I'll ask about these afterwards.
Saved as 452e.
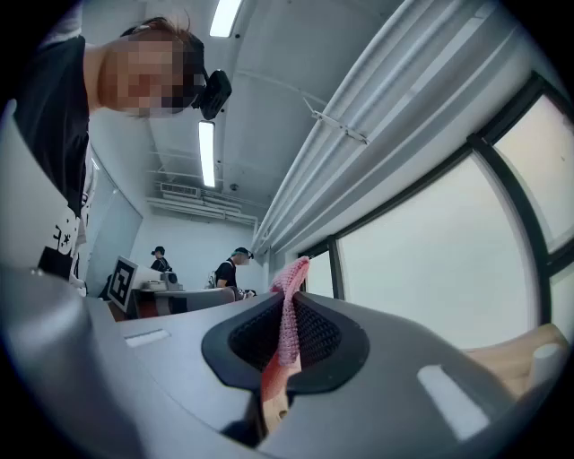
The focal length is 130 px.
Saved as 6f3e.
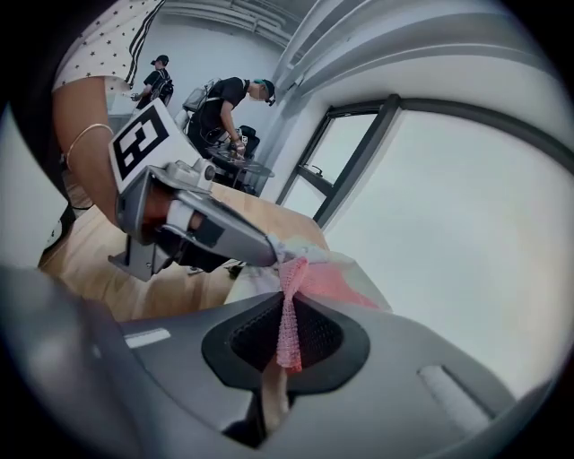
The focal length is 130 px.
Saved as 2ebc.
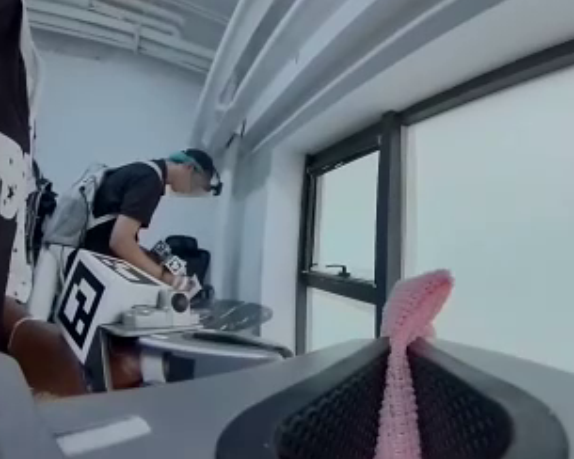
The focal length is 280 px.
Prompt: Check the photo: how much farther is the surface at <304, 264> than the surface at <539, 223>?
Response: 1.45 metres

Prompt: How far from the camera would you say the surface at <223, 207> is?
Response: 2.58 metres

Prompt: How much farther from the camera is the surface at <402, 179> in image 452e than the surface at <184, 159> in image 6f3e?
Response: 0.68 metres

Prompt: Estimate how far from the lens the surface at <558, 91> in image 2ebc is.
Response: 0.56 metres

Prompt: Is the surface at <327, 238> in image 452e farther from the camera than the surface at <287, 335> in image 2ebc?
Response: Nope

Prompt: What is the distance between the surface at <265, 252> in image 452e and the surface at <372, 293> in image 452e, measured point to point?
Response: 2.33 metres

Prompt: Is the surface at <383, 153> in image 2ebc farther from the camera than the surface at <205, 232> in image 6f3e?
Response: Yep

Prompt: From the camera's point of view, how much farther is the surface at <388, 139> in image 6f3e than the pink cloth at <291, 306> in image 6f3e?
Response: 0.62 metres

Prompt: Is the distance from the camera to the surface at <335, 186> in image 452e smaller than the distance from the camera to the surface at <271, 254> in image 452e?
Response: Yep

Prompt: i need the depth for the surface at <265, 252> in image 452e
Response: 2.99 metres

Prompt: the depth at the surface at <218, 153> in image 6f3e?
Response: 1.10 metres

